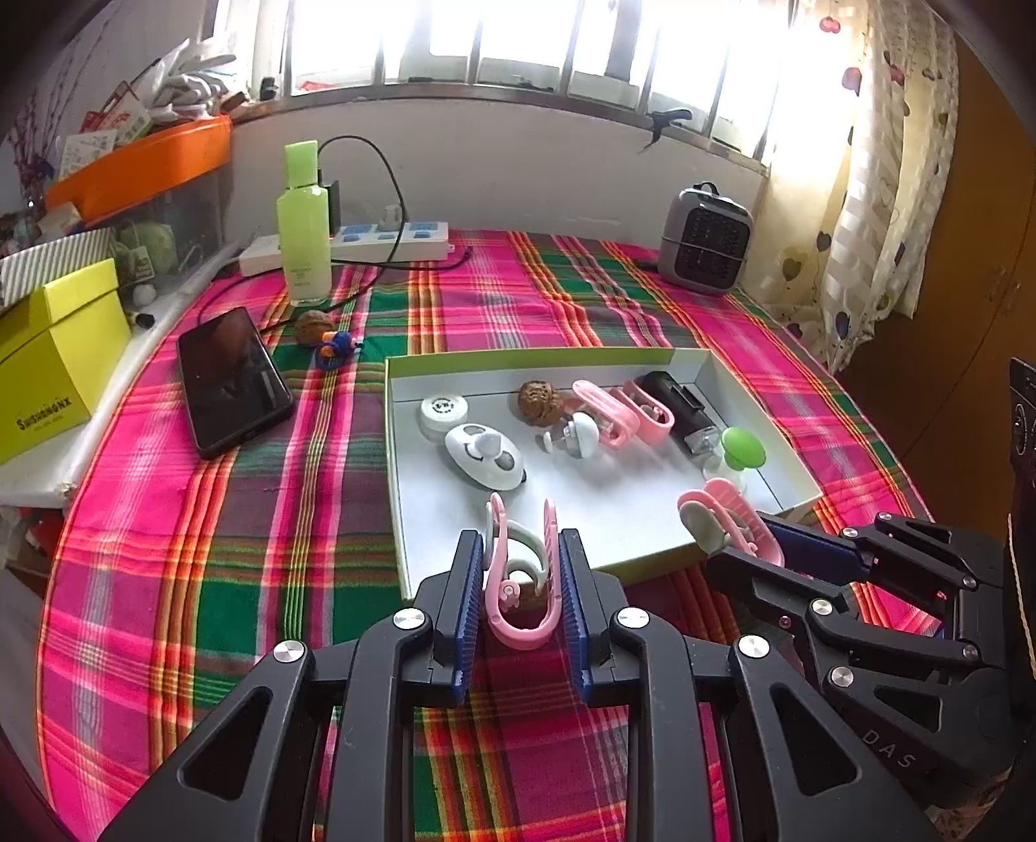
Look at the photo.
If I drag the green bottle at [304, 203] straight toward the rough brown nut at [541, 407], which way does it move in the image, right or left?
right
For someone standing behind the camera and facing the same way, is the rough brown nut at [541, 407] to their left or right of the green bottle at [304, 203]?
right
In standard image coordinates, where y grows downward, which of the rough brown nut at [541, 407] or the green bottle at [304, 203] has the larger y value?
the rough brown nut
